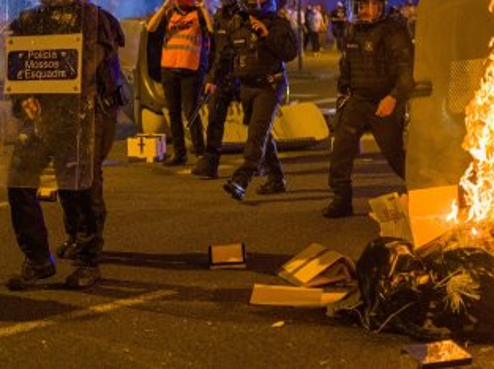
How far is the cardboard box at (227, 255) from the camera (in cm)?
618.8
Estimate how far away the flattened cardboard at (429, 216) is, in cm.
559.4
